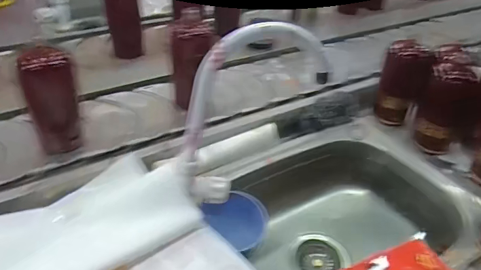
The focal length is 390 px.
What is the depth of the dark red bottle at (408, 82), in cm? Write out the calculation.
Opposite edges: (415, 39), (388, 125)
Actual size ≈ 18.0 cm
Apparent size = √((415 - 388)² + (125 - 39)²) = 90 px
Depth = focal length · actual size / apparent size = 390 · 18.0 / 90 = 78.0 cm
